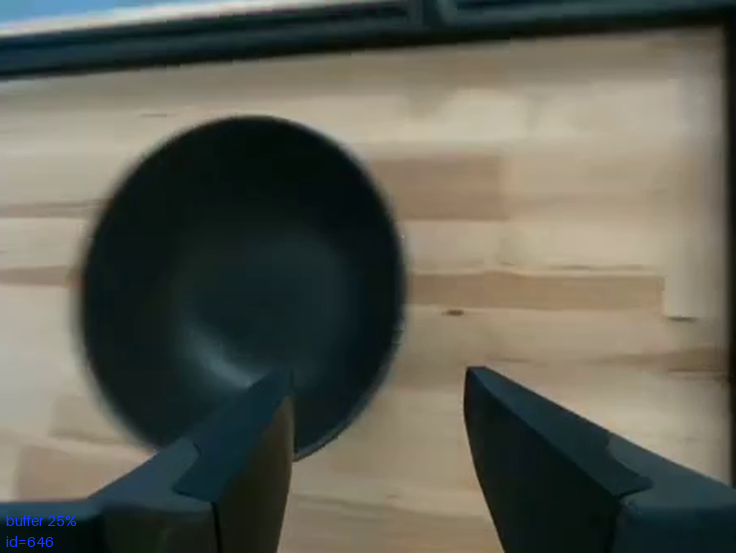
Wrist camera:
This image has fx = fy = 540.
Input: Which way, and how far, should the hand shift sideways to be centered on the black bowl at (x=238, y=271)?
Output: Left by 6.3 centimetres.
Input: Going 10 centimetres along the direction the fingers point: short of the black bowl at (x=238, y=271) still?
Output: Yes.
